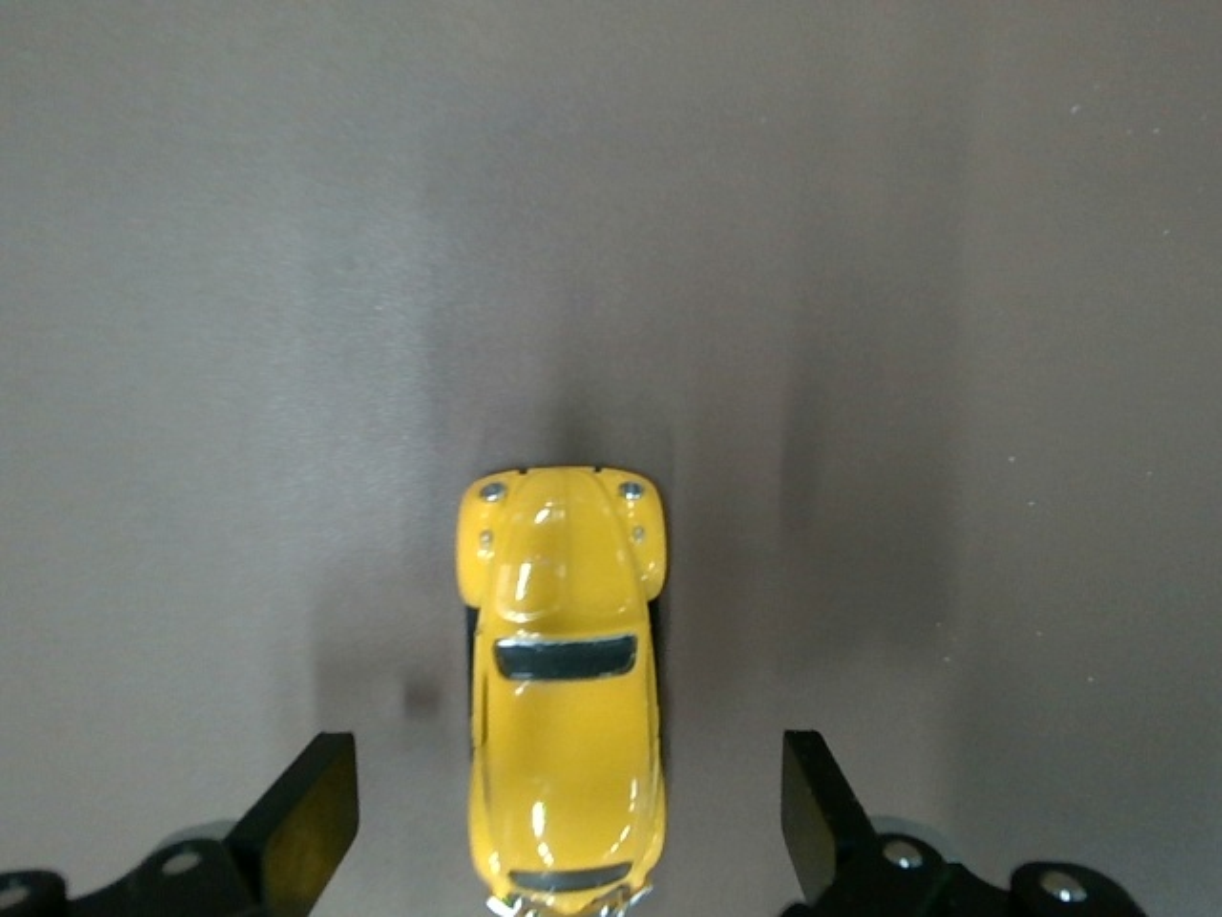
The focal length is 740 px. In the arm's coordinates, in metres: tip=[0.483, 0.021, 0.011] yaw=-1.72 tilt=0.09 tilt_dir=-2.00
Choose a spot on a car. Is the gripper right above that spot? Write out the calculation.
Car: pixel (566, 688)
Going straight down, the gripper lands at: (570, 746)
Error right in the picture ≈ -0.001 m
Error up in the picture ≈ 0.018 m
Picture right, in the arm's axes = (cos(yaw), sin(yaw)) = (cos(-1.72), sin(-1.72)) = (-0.149, -0.989)
Picture up, in the arm's axes = (-sin(yaw), cos(yaw)) = (0.989, -0.149)
Move = error right × picture right + error up × picture up = -0.001 × (-0.149, -0.989) + 0.018 × (0.989, -0.149) = (0.018, -0.002) m
Goal = tip + move = (0.483, 0.021) + (0.018, -0.002) = (0.501, 0.019) m
Distance to move = √(0.018² + (-0.002)²) = 0.018 m
Lined up (within 0.02 m)? 0.018 < 0.02, so yes
